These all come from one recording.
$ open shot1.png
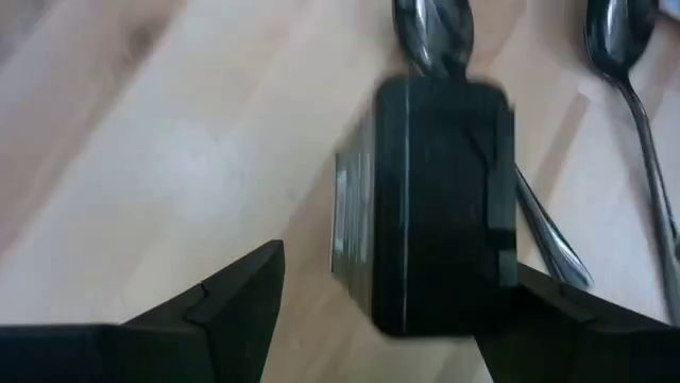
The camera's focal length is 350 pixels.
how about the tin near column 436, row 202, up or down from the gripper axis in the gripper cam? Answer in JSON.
{"result": "up"}
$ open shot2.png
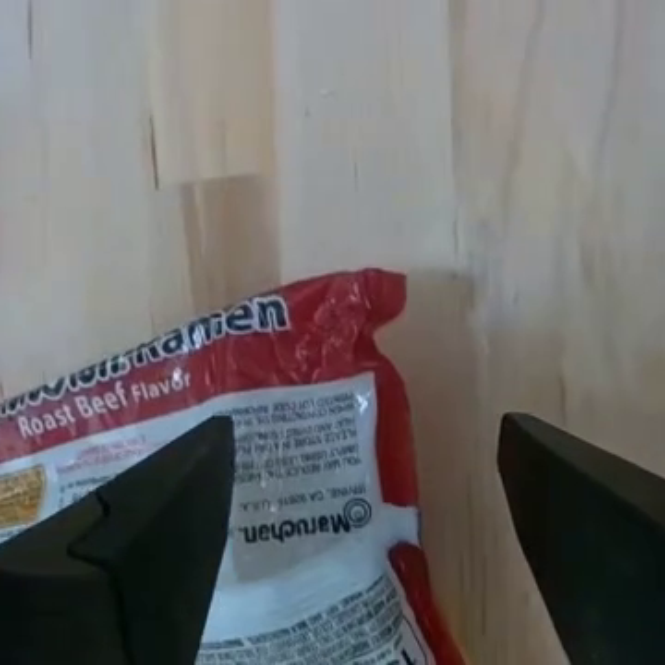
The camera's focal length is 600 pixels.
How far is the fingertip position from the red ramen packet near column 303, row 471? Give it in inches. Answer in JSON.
{"result_in": 0.6}
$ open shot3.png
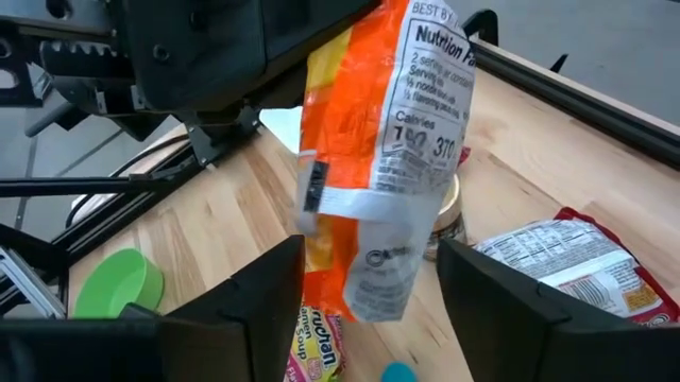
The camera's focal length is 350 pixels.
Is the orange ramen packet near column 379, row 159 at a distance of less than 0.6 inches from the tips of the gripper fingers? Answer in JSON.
{"result": false}
